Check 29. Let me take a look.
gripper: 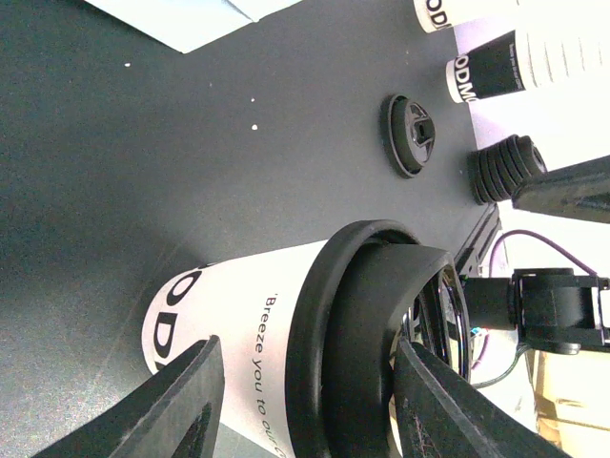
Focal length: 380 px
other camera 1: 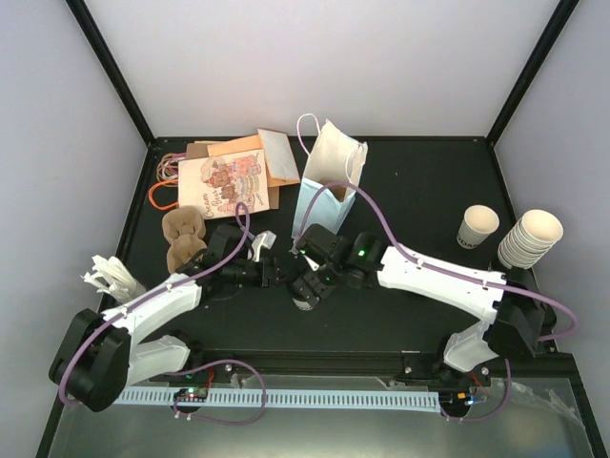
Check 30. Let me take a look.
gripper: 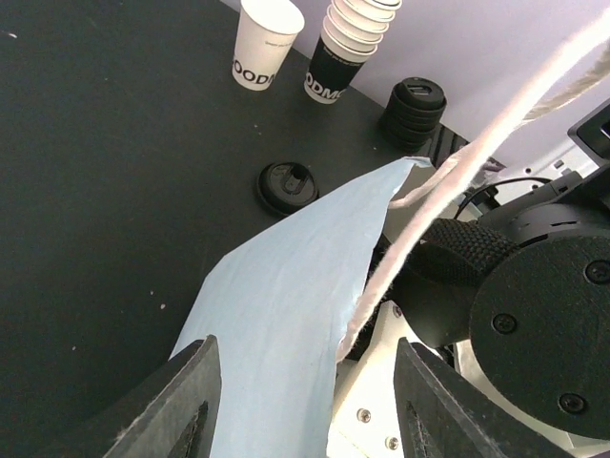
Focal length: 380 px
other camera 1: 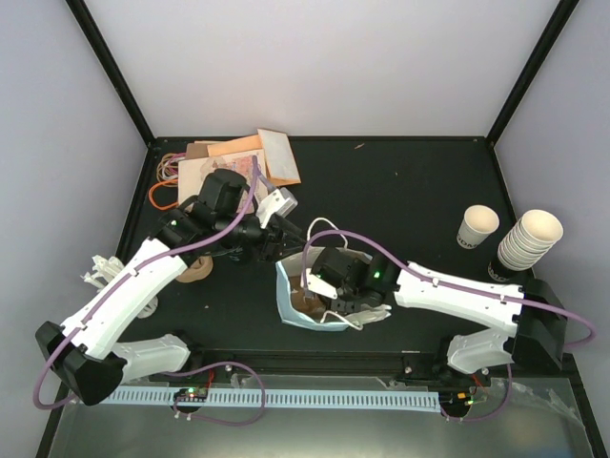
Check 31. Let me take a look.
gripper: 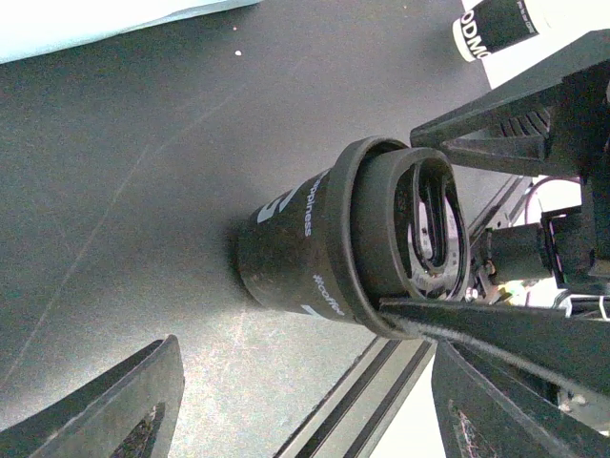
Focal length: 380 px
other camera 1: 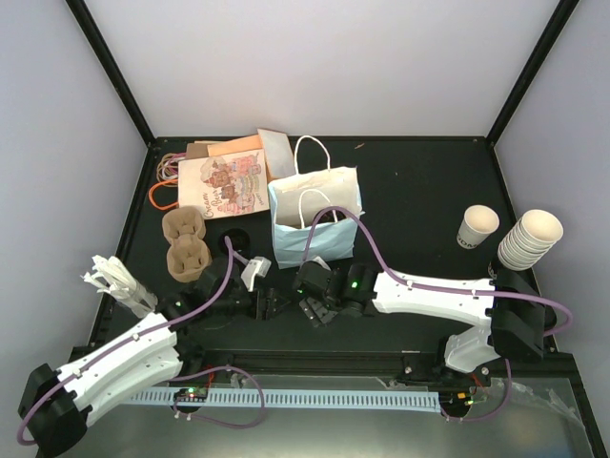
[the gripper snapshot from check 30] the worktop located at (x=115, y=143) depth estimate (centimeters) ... 42.9
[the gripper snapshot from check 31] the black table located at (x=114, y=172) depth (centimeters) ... 17.7
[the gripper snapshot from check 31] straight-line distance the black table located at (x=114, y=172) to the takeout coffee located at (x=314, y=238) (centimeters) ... 10.3
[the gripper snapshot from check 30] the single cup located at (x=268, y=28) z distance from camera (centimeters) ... 47.2
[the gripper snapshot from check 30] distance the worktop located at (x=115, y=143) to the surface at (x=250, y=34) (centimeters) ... 22.2
